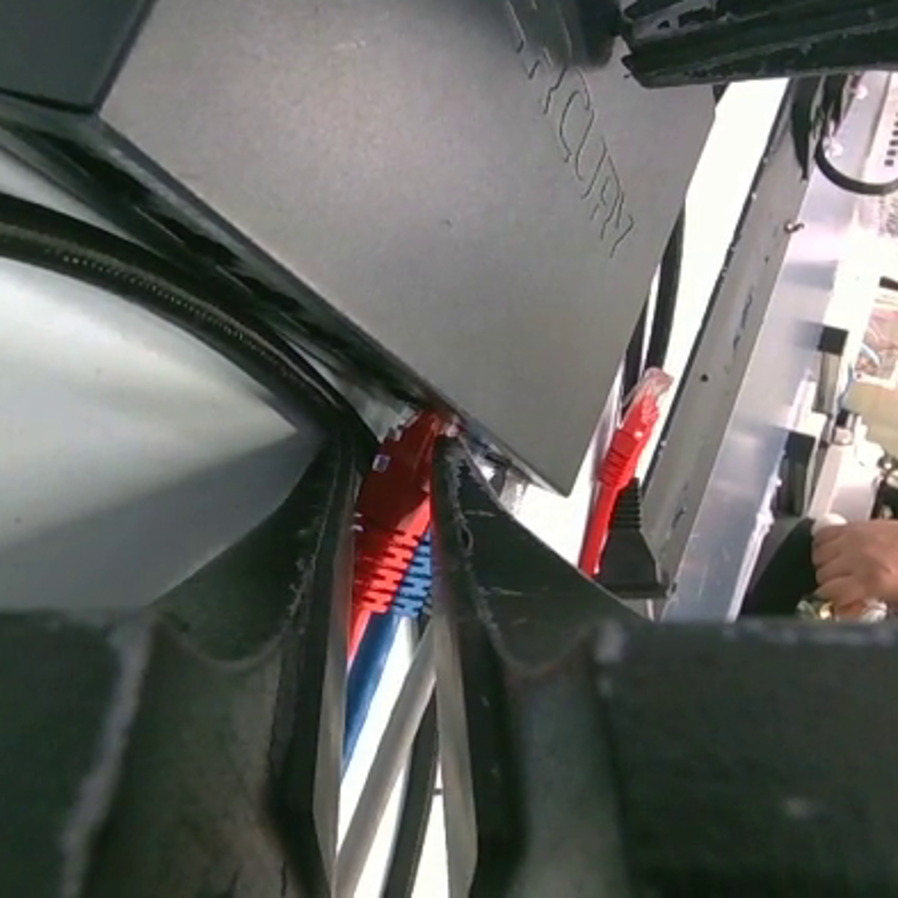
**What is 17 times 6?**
17 times 6 is 102.

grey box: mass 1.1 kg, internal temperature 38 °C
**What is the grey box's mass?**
The grey box's mass is 1.1 kg.

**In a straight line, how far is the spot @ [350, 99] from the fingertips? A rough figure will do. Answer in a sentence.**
The gap is 7 cm.

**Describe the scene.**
Two dark gripper fingers reach toward a red network cable connector at the edge of a grey box with raised lettering. Blue, grey and black cables run nearby, and another red cable with a clear plug lies to the right. A person's hand is visible in the background at the right.

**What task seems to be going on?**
The gripper seems to be plugging in or unplugging a red network cable at a grey box.

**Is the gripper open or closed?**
The gripper is nearly closed, with its fingertips around a red cable connector.

